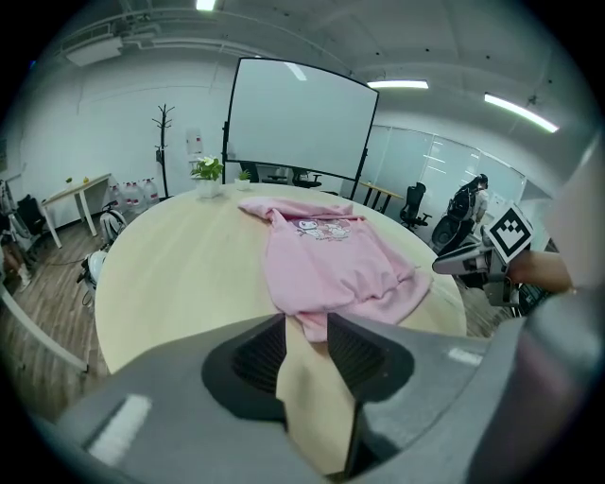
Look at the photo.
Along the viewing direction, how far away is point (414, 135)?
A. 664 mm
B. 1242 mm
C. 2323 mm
C. 2323 mm
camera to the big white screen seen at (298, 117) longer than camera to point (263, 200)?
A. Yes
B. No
A. Yes
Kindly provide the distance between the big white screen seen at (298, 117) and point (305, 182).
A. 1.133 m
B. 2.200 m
B. 2.200 m
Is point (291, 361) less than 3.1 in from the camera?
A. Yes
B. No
B. No
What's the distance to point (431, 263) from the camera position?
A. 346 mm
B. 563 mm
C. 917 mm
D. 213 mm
A. 346 mm
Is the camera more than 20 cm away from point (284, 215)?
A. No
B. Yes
B. Yes
